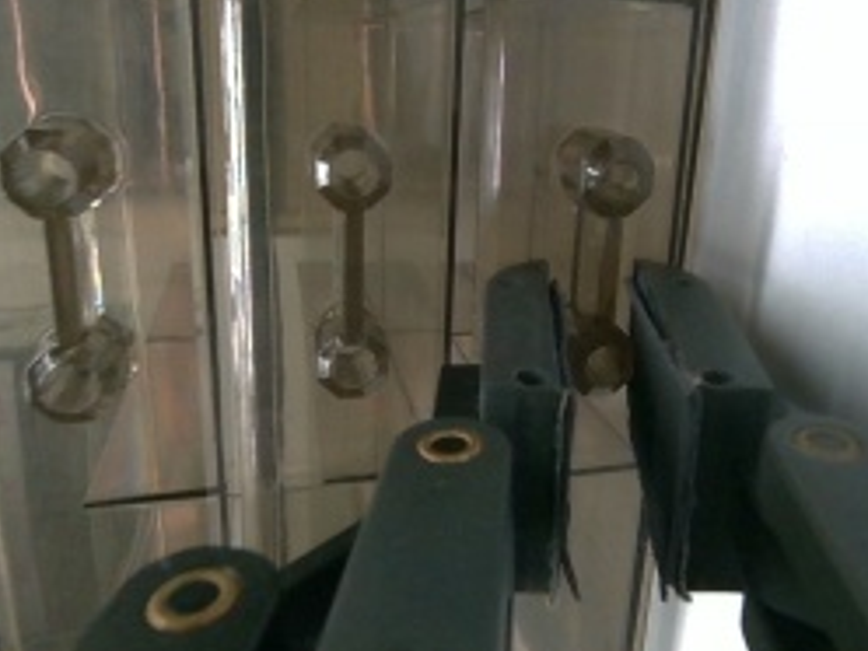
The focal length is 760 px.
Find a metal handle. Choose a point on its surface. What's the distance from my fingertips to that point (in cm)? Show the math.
Where the fingertips would meet: at (576, 334), depth ≈ 11.4 cm
Metal handle: at (61, 159), depth ≈ 7.3 cm
Forward = object depth − fingertip depth = 7.3 − 11.4 = -4.1 cm
Right of the fingertips ≈ -5.3 cm
Down from the fingertips ≈ -2.0 cm
Straight-line distance = √(forward² + right² + down²) = √((-4.1)² + (-5.3)² + (-2.0)²) = 7.0 cm
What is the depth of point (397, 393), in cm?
9.8
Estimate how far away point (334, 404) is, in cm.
9.6
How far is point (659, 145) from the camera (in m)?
0.105
